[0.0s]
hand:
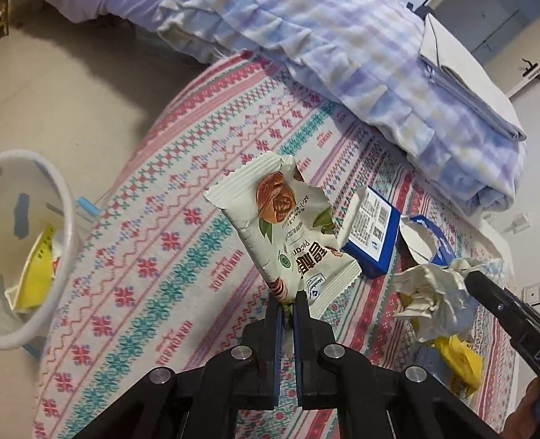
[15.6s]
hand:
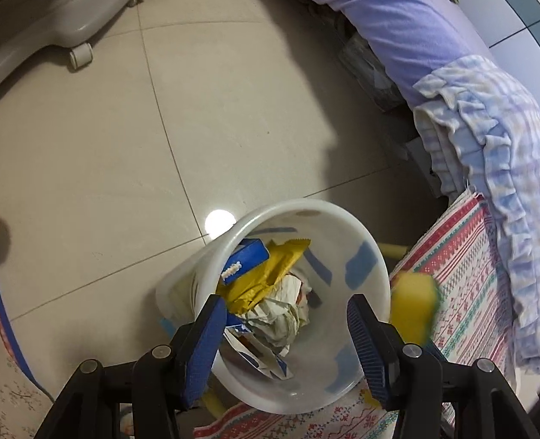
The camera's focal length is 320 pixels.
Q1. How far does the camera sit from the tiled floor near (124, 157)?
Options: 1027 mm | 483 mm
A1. 483 mm

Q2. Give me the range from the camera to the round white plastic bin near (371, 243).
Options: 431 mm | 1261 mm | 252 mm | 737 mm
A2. 252 mm

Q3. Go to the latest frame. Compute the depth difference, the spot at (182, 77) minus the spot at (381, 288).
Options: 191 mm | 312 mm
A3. 312 mm

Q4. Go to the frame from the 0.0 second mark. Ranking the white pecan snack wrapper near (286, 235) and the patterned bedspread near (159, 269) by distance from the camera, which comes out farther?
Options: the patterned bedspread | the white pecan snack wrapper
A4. the patterned bedspread

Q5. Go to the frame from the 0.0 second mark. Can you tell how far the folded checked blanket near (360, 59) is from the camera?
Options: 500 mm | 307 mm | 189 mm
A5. 307 mm

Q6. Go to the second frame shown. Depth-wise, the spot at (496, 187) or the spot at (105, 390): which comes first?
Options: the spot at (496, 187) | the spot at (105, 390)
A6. the spot at (105, 390)

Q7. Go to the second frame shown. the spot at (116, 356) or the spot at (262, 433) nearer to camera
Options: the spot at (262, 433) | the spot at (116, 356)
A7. the spot at (262, 433)

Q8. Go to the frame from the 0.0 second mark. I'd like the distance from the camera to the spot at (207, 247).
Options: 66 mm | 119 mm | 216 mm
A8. 216 mm

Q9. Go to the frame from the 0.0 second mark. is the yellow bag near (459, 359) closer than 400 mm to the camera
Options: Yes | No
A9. Yes

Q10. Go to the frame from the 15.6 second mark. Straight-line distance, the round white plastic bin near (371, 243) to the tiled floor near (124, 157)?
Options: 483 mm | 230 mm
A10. 483 mm

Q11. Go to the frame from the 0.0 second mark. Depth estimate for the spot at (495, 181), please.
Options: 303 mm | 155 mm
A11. 303 mm

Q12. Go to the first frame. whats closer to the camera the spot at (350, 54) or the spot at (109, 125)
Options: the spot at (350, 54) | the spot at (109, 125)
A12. the spot at (350, 54)

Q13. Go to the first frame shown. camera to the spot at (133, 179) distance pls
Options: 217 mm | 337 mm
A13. 217 mm

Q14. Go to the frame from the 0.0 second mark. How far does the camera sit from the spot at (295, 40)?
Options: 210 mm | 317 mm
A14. 317 mm

